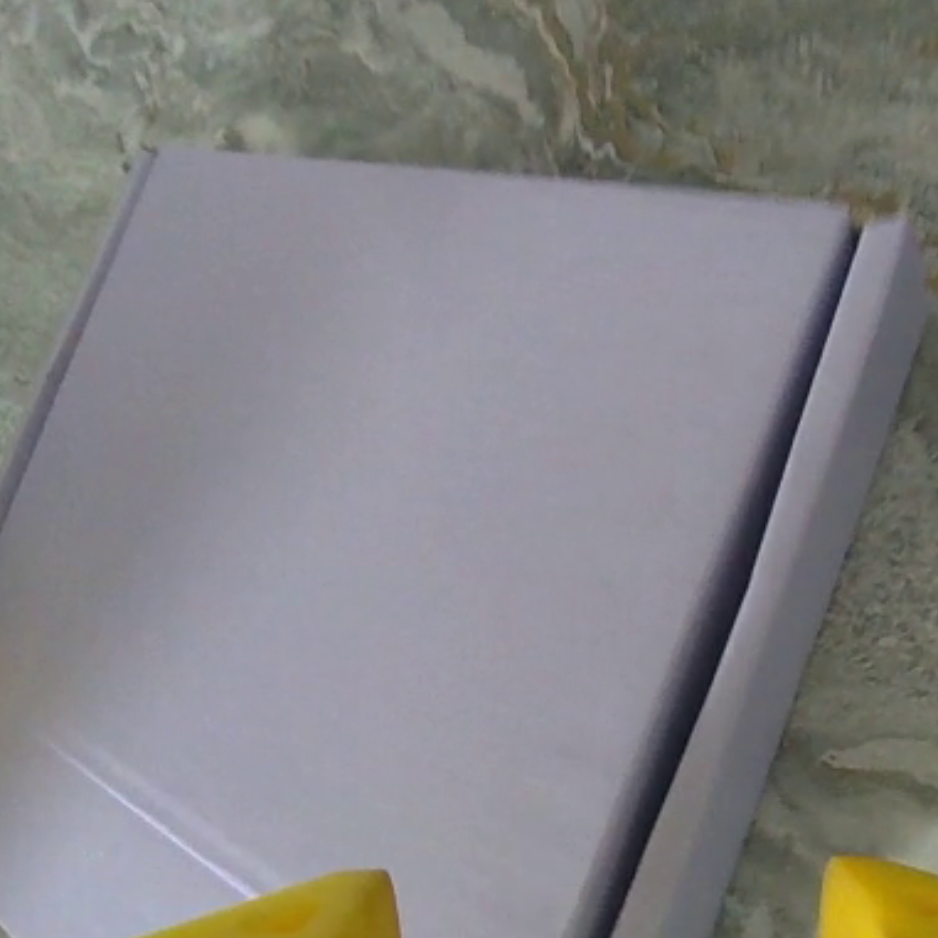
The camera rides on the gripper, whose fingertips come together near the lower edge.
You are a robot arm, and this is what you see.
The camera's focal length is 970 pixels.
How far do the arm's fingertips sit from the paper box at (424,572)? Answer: About 94 millimeters from the paper box at (424,572).
